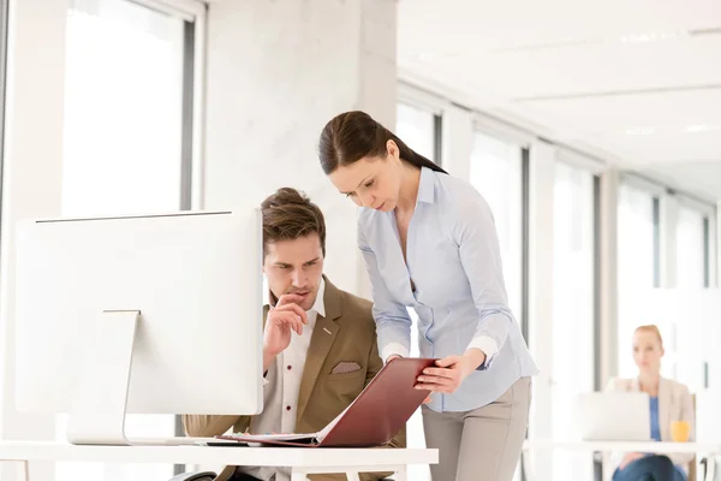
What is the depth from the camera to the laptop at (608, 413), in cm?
813.7
